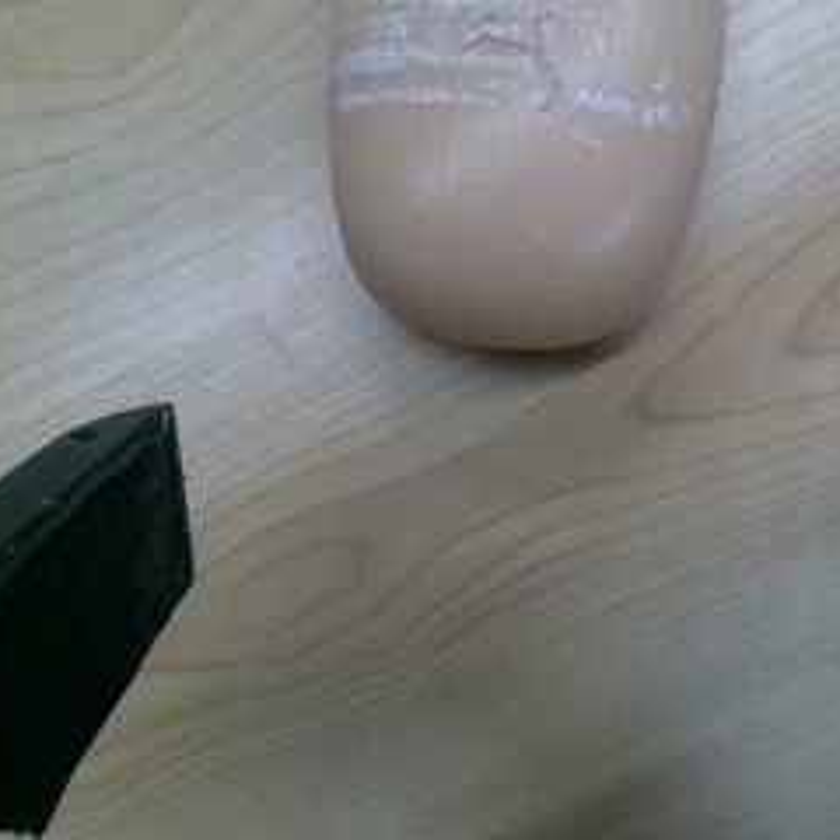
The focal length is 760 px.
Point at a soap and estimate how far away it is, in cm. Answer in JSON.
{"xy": [523, 166], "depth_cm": 10.4}
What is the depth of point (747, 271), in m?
0.129
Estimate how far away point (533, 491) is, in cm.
13.1
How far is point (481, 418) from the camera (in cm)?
13.1
